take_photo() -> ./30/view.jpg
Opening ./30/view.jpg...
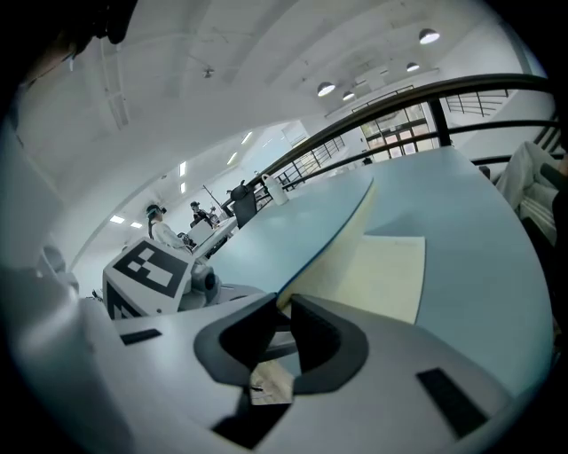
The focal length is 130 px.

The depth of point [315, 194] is 0.648 m.
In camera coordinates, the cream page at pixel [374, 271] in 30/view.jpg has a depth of 0.187 m.
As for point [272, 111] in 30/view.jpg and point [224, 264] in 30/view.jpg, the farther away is point [272, 111] in 30/view.jpg.
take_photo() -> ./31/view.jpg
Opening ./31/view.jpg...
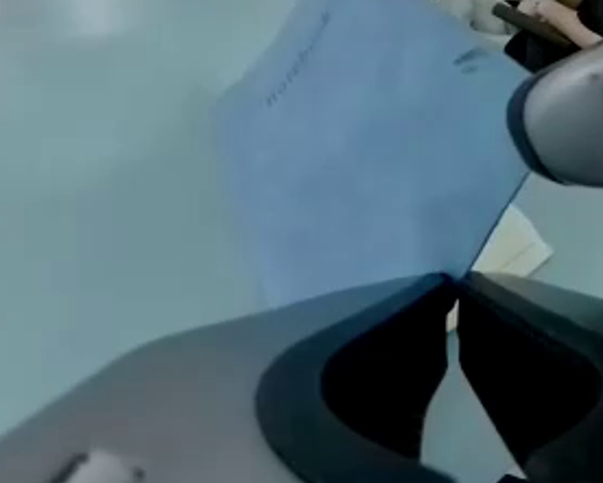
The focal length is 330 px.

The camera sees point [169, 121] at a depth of 0.244 m.
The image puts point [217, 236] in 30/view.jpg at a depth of 1.506 m.
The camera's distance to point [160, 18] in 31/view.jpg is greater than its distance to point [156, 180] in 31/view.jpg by 0.142 m.
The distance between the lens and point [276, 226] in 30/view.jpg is 0.596 m.
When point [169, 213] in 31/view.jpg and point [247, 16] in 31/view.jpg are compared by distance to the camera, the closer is point [169, 213] in 31/view.jpg.
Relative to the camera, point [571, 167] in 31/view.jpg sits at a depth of 0.045 m.
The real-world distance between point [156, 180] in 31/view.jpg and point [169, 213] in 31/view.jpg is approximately 0.027 m.
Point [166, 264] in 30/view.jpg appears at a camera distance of 0.099 m.
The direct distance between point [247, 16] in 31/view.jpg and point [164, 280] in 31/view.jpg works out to 0.335 m.
